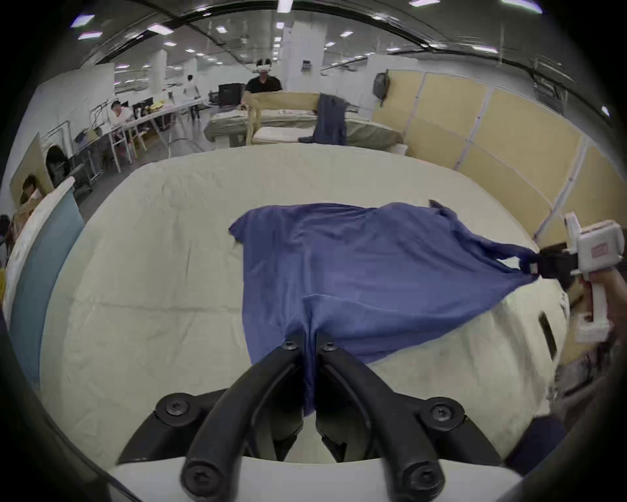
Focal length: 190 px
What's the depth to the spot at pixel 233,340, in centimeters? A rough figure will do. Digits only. 20
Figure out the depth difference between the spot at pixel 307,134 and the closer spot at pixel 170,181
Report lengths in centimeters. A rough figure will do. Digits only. 58
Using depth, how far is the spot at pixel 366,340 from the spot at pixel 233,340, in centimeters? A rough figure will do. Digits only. 16
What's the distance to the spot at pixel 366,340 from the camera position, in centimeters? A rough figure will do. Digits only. 17
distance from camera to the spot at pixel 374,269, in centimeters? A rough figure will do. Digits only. 25
